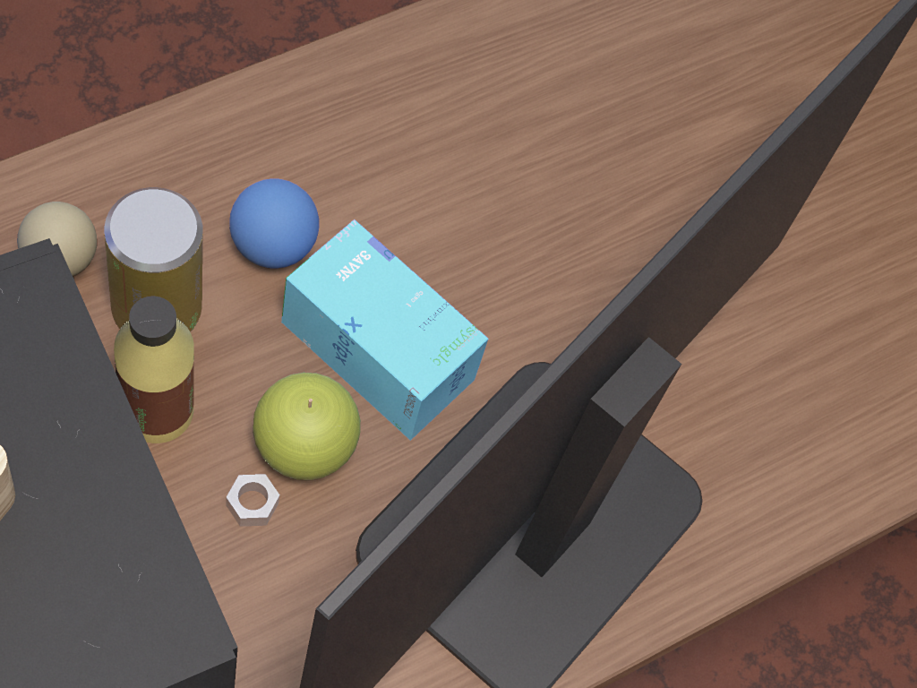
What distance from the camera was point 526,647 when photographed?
4.065ft

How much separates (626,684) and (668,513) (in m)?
0.63

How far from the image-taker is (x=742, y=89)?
148.2 cm

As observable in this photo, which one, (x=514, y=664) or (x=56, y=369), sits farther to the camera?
(x=514, y=664)

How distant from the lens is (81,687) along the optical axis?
1039 millimetres

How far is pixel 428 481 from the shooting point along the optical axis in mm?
1283

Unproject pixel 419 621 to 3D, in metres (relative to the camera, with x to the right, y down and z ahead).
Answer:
(-0.024, 0.169, 1.095)

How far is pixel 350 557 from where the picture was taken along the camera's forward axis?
49.63 inches

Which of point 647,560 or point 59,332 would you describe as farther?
point 647,560

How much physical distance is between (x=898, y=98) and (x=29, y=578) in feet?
2.73

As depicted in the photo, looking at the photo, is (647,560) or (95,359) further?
(647,560)

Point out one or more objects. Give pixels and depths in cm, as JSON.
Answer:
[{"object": "monitor", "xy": [577, 446], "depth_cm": 108.1}, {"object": "bottle", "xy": [157, 369], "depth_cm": 117.9}]

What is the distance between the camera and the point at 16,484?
3.567ft

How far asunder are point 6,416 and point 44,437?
0.090ft

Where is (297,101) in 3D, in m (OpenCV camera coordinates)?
(-0.127, -0.191, 1.419)

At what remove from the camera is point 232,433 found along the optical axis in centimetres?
129.0

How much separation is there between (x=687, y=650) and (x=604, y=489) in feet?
2.51

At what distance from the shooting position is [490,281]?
4.500 ft
